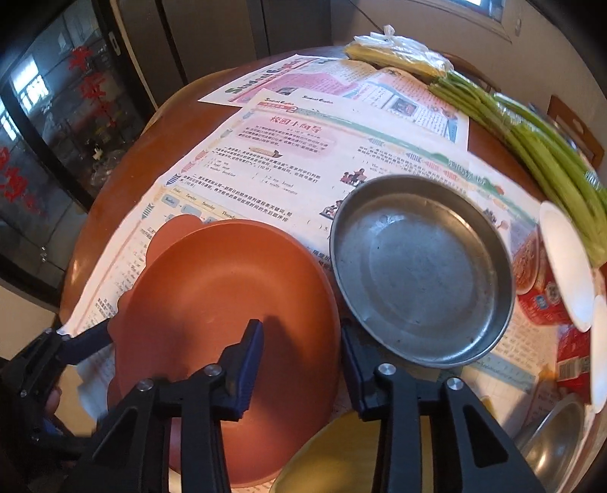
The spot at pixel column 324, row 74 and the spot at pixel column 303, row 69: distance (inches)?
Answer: 2.0
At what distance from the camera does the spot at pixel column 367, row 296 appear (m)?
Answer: 0.138
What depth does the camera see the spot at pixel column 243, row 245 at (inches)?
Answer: 5.4
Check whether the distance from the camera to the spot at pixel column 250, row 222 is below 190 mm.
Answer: yes
